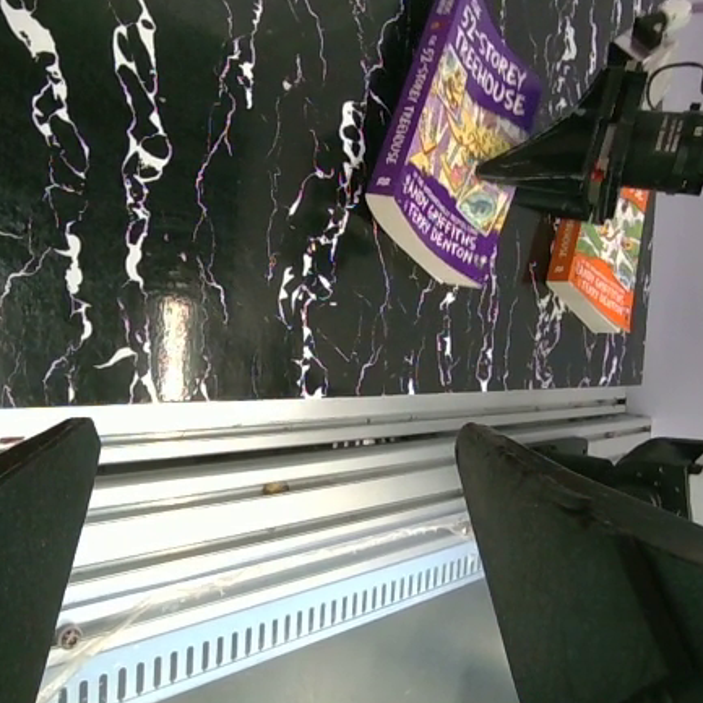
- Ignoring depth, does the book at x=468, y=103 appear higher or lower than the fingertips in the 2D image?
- Higher.
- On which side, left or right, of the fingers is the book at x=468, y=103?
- Right.
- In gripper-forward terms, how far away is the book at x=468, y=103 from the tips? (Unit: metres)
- 0.377 m.
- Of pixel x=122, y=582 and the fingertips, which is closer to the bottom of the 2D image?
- Pixel x=122, y=582.
